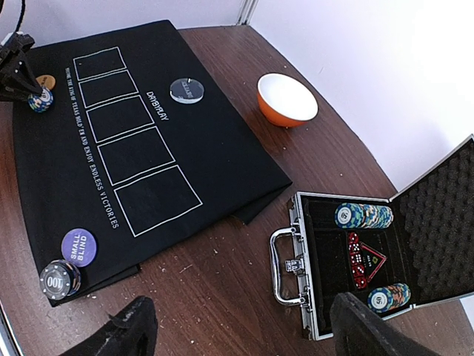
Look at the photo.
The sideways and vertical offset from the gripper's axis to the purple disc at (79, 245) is 18.9cm to the left and 8.4cm down.
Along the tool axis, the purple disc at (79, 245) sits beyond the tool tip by 13.1cm.
